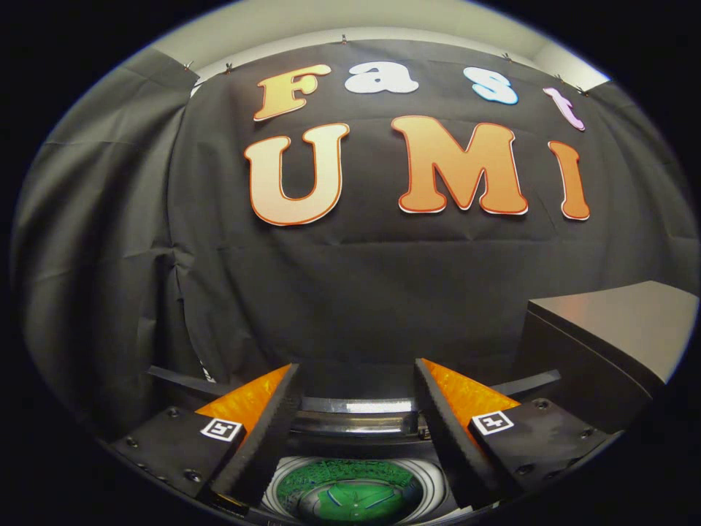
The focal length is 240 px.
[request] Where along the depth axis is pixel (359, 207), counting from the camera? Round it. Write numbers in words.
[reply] Fifty-seven centimetres
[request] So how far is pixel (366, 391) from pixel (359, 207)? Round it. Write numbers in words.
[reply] Sixty centimetres
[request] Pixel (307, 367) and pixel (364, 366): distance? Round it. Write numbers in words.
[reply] Seventeen centimetres
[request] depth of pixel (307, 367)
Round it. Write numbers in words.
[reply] Sixty-three centimetres
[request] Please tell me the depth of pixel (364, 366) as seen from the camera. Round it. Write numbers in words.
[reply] Sixty centimetres
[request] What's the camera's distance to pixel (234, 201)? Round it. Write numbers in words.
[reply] Sixty-two centimetres
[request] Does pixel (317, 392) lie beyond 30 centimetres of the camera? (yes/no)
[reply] Yes
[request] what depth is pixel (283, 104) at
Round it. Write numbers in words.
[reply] Fifty-six centimetres
